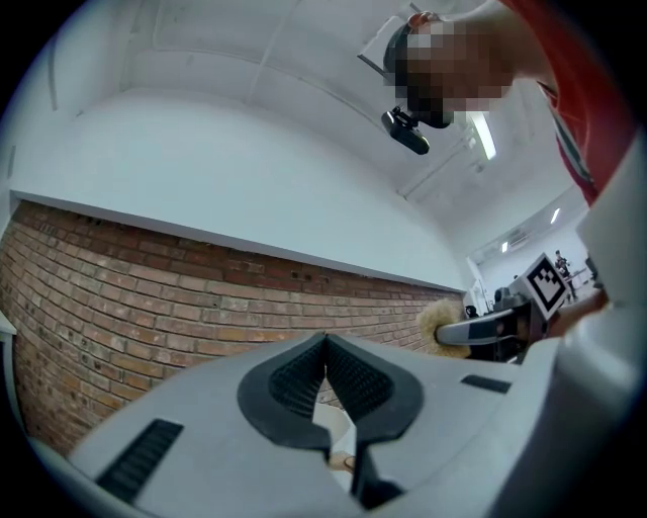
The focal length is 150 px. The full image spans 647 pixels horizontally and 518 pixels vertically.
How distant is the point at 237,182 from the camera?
66.5 centimetres

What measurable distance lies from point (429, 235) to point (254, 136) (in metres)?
2.470

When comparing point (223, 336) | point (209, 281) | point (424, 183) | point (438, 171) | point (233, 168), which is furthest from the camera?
point (424, 183)

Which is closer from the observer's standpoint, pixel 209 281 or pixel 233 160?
pixel 209 281

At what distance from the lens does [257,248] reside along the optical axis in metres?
0.638

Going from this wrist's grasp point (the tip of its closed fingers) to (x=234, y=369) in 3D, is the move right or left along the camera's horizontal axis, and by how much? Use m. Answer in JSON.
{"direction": "left", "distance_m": 0.048}

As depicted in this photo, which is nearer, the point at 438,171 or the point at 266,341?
the point at 266,341

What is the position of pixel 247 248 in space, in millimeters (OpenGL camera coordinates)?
(-340, 48, -629)

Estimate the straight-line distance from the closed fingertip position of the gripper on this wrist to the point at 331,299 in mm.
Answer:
748

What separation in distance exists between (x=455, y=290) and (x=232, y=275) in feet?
9.509

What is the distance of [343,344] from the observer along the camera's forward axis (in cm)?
9.4

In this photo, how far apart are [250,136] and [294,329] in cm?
133.3

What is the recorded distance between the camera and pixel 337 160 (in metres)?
1.427

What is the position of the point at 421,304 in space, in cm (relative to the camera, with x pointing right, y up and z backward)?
(96.9, -45.0, -135.5)

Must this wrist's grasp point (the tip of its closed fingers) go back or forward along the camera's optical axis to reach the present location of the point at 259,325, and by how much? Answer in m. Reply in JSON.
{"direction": "forward", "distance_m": 0.476}

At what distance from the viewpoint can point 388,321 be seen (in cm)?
100.8

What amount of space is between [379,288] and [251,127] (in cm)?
164.9

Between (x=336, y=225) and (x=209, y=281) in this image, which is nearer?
(x=209, y=281)

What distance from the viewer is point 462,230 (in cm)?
262.9

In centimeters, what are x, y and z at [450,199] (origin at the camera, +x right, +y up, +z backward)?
(270.0, 128.1, -261.3)

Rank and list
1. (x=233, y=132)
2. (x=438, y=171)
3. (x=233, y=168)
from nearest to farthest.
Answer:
(x=233, y=168)
(x=233, y=132)
(x=438, y=171)

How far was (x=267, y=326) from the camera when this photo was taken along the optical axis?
1.975 ft

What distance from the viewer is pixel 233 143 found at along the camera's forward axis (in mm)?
770

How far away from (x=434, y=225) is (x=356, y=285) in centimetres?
273.6

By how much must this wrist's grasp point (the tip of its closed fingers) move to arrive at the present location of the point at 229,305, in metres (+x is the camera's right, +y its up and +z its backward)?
(-0.398, -0.135, -0.448)

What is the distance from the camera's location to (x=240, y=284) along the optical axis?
61.6cm

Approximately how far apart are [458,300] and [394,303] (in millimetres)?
2192
